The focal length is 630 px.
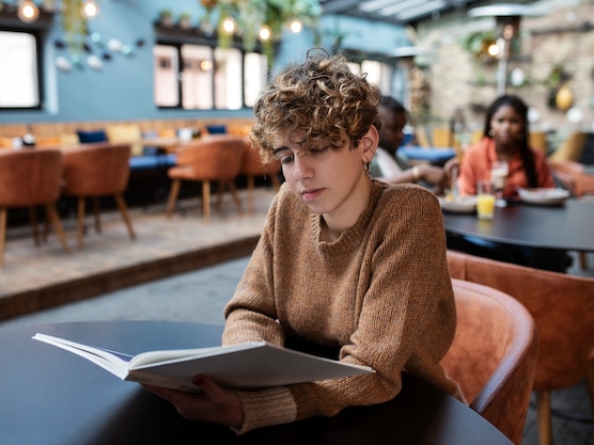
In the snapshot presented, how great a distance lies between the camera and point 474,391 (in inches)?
53.4

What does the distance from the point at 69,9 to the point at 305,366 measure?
7077 mm

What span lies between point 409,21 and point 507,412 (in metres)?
14.1

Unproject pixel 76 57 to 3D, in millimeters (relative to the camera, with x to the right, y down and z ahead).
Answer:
(-2827, -2122, 8097)

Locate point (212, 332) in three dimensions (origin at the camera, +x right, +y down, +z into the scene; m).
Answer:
(-0.17, 0.22, 1.24)

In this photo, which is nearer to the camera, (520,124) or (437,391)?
(437,391)

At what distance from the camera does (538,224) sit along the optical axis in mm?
2480

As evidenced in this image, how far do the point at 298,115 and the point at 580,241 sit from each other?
1545 millimetres

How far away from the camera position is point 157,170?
7.49m

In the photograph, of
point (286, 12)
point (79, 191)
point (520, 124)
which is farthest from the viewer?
point (286, 12)

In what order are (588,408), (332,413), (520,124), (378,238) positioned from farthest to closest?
(520,124) > (588,408) > (378,238) > (332,413)

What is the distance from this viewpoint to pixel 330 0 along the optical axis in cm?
1126

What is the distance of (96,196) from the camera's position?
18.0ft

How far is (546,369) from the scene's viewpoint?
1.83 m

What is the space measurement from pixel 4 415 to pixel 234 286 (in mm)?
3667

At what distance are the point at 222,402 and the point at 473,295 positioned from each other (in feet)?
2.34

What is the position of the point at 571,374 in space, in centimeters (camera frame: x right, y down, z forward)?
(79, 44, 183)

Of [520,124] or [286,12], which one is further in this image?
[286,12]

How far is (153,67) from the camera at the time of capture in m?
9.18

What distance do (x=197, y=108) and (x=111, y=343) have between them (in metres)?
9.24

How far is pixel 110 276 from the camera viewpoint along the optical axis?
4331mm

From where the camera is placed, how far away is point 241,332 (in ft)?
3.73

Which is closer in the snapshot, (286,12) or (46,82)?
(46,82)
